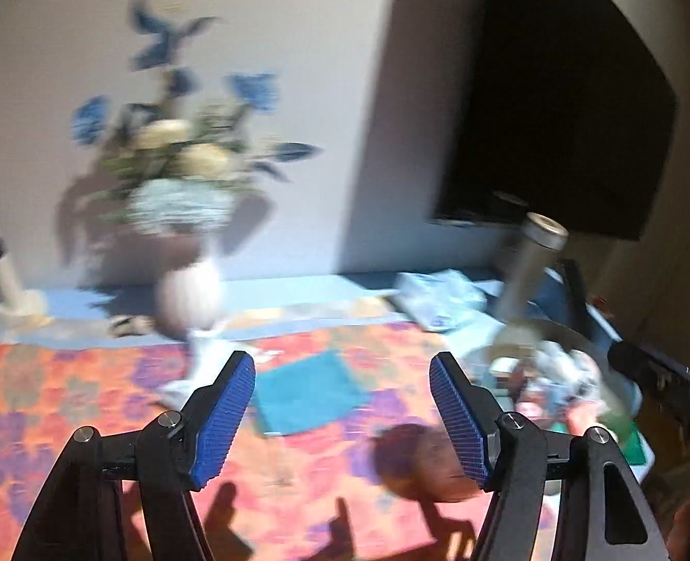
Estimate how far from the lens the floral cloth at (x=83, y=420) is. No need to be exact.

248mm

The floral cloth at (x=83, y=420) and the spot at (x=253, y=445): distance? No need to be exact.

211mm

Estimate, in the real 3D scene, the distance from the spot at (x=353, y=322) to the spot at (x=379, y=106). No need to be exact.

323mm

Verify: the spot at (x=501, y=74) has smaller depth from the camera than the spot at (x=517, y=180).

Yes

